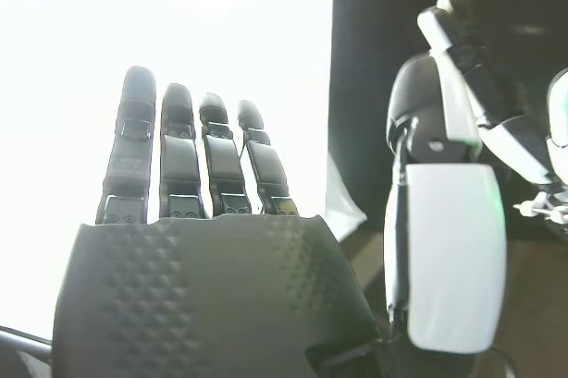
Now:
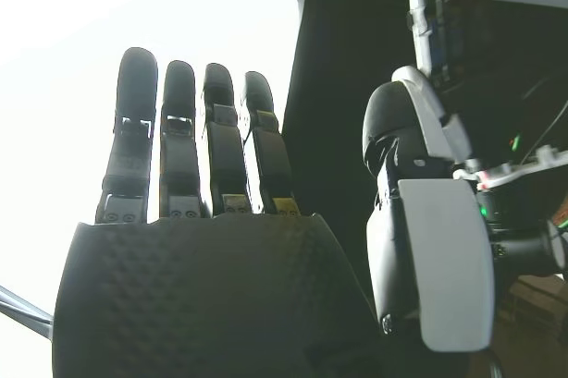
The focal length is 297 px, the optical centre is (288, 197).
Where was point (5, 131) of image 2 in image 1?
[49, 243]
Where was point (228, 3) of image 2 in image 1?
out of view
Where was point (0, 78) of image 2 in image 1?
[20, 200]
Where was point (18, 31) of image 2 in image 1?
[12, 149]
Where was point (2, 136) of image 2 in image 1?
[48, 248]
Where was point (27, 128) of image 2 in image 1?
[66, 231]
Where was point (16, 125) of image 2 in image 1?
[55, 233]
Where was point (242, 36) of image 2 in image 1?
[260, 22]
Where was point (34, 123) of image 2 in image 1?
[71, 225]
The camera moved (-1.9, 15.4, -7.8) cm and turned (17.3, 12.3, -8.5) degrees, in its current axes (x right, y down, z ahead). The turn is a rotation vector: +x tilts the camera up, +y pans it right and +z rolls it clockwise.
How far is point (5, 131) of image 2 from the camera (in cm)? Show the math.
In image 1: (49, 243)
Lens distortion: too large to triangulate
Estimated depth ≈ 29.4 cm
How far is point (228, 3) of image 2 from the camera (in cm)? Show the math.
In image 1: out of view, so can't triangulate
Estimated depth ≈ 44.6 cm
